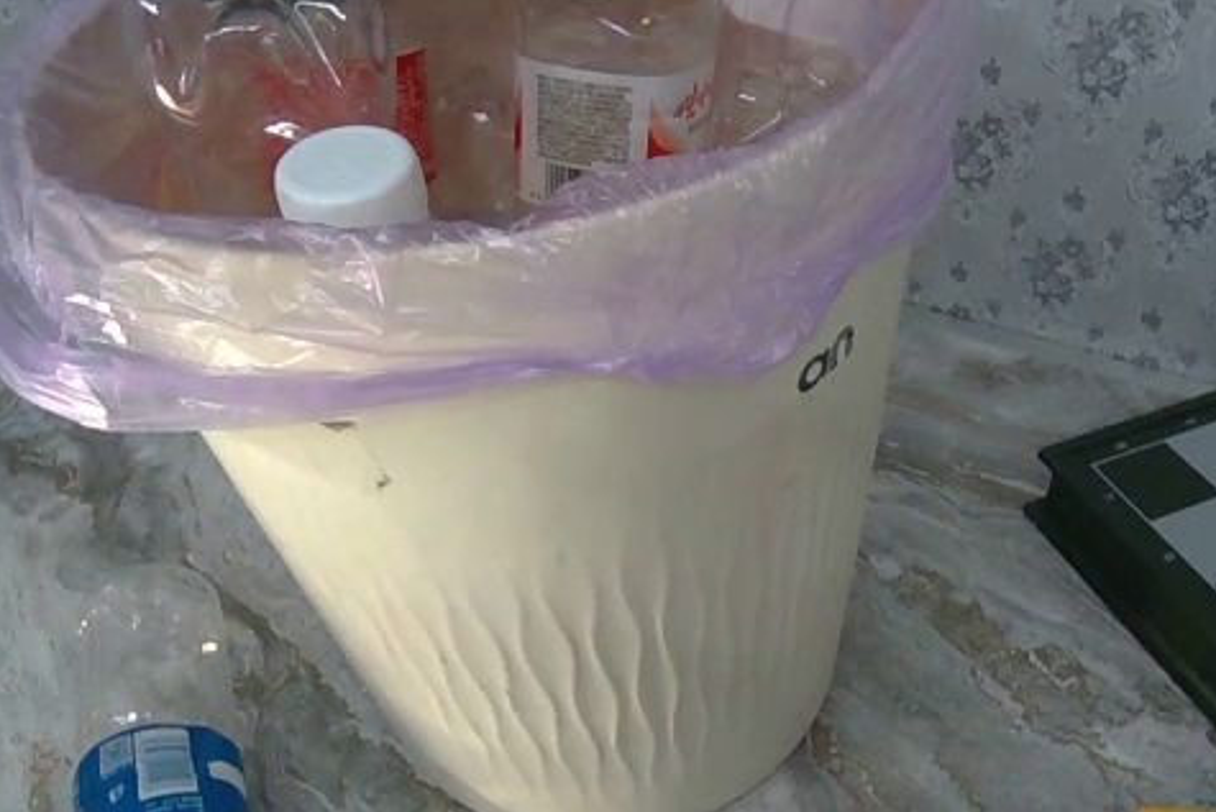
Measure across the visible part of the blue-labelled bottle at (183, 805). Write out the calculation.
True span ≈ 6.4 cm
Opposite edges: (75, 809), (246, 803)
Span in pixels = √((246 − 75)² + (809 − 803)²) = 171 px
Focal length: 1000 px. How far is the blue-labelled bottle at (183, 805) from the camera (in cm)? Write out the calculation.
Depth = focal length × true span ÷ span in pixels = 1000 × 6.4 ÷ 171 = 37.4 cm
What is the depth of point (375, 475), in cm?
23.6
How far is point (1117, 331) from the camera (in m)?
0.603
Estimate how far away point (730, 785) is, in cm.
40.2
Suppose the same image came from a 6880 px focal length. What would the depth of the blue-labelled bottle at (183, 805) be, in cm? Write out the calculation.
Depth = focal length × true span ÷ span in pixels = 6880 × 6.4 ÷ 171 = 257.5 cm
